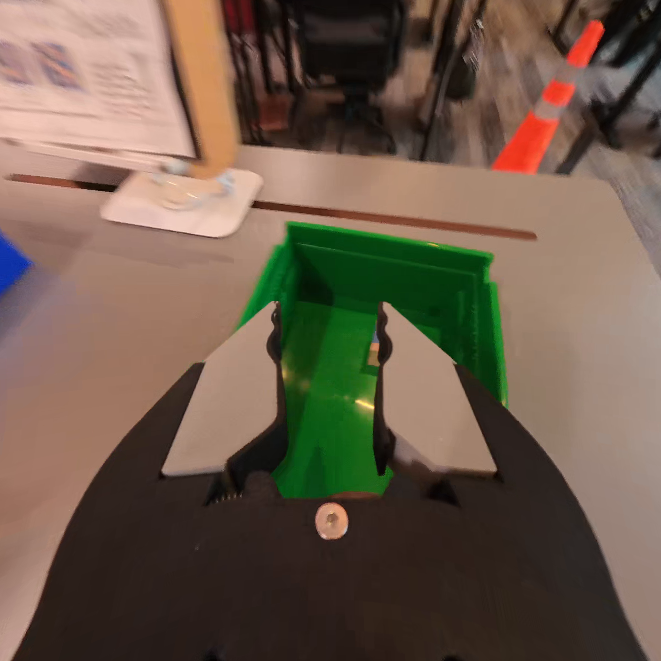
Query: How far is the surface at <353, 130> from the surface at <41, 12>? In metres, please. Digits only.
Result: 2.071
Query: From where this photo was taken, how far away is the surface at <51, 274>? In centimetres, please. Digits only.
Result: 39.1
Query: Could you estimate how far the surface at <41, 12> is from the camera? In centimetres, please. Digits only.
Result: 24.3
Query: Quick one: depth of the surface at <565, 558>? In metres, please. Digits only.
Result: 0.049
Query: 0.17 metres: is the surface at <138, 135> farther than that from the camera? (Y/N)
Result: Y
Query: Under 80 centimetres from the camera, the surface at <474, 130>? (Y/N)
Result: N
